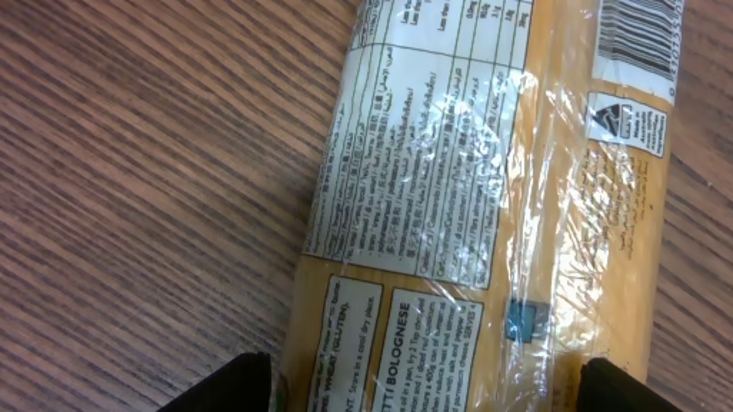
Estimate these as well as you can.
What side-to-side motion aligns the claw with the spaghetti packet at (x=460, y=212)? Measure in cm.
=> 0.7 centimeters right
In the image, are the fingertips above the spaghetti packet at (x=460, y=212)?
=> no
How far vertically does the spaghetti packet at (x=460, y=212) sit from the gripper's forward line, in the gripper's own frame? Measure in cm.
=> 3.1 centimeters up
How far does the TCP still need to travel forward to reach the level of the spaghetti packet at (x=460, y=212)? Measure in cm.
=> 1.4 centimeters
